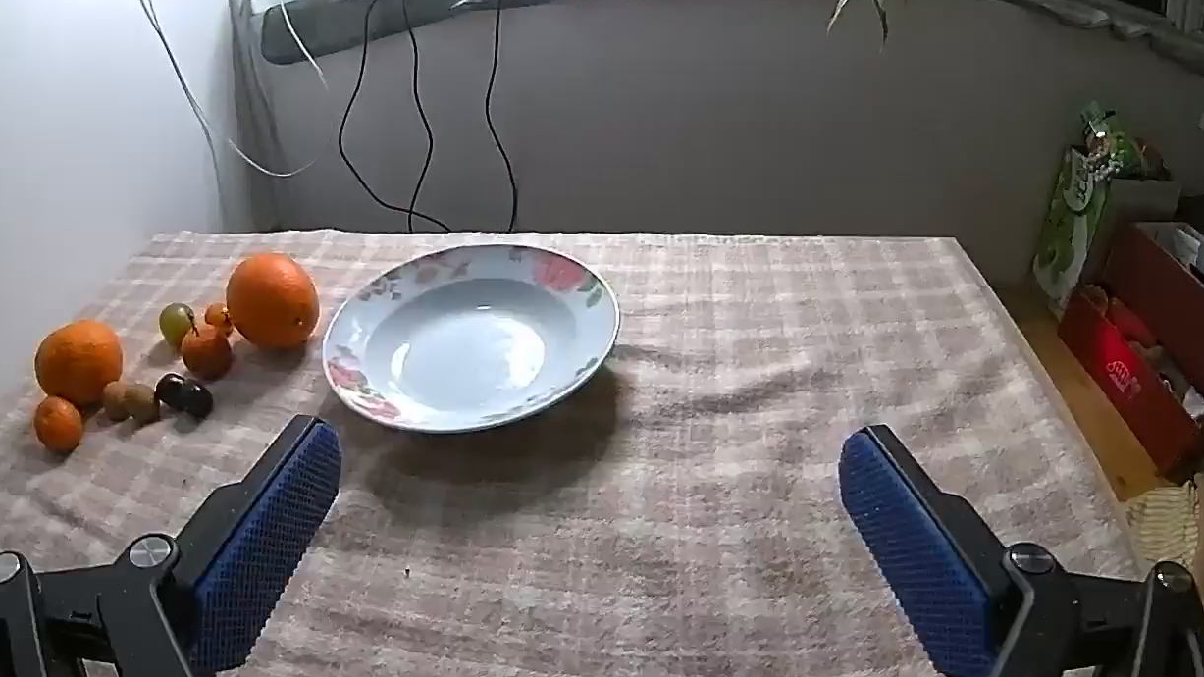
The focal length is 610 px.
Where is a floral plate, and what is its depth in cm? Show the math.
Pixel: (470, 336)
Endpoints: (326, 375), (615, 299)
Size in the image = √((615 − 326)² + (375 − 299)²) = 299 px
Physical size ≈ 17.8 cm
Depth = focal length × physical size / size in the image = 610 × 17.8 / 299 = 36.3 cm
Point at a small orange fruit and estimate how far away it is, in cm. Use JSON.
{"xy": [202, 348], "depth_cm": 35.8}
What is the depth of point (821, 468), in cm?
28.1
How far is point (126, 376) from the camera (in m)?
0.360
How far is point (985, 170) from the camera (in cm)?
71.5
